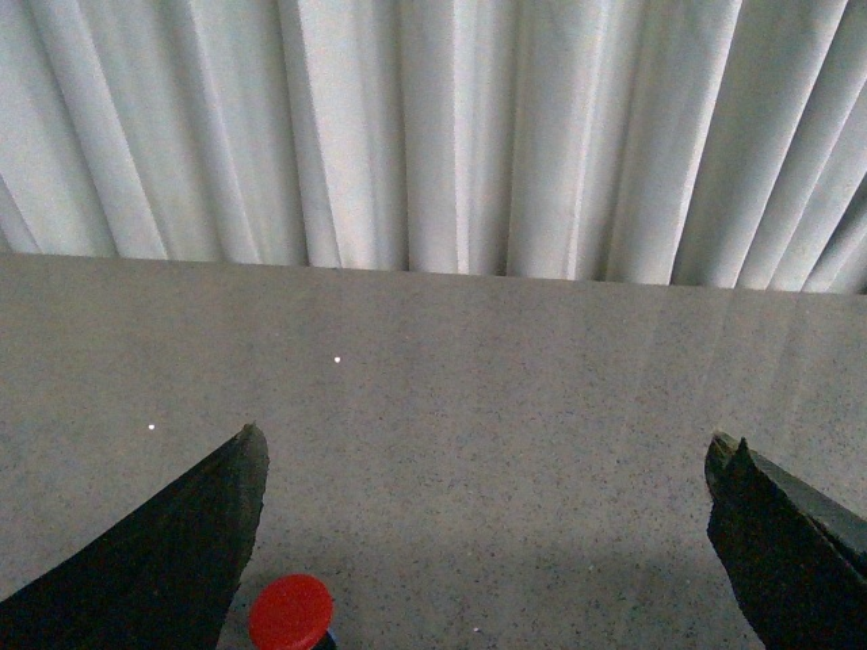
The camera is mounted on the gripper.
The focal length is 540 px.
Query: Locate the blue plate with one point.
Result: I can't see the blue plate here.
